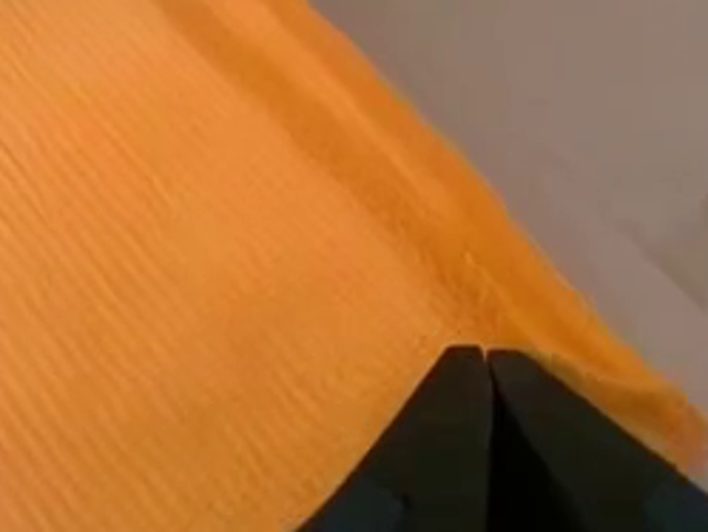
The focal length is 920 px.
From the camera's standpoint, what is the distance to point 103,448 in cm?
12.6

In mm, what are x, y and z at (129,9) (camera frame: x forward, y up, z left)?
(167, 46, 40)

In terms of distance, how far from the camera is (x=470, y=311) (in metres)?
0.127

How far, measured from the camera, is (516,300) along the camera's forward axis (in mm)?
127

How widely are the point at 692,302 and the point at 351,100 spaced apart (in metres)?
0.062

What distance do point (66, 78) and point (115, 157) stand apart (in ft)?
0.068

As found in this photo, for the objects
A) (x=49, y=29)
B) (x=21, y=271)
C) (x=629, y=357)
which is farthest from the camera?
(x=49, y=29)

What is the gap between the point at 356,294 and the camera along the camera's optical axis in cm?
13.2

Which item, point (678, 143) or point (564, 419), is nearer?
point (564, 419)

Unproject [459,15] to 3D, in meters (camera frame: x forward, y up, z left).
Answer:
(0.157, 0.043, -0.018)

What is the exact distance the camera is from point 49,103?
0.515 feet

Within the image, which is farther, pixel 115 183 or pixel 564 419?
pixel 115 183

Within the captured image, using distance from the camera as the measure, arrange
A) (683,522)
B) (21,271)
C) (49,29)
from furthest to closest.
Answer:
1. (49,29)
2. (21,271)
3. (683,522)

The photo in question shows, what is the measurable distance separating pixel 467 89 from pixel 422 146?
0.56 inches

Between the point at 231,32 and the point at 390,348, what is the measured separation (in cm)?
6.7

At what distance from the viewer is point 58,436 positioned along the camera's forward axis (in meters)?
0.127

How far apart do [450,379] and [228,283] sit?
5.1cm

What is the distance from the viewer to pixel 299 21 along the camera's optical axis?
0.160m

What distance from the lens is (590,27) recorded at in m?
0.151

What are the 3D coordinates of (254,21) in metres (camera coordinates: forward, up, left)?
(0.161, 0.043, 0.017)

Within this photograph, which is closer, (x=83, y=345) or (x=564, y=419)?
(x=564, y=419)

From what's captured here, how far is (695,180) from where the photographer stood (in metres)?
0.133
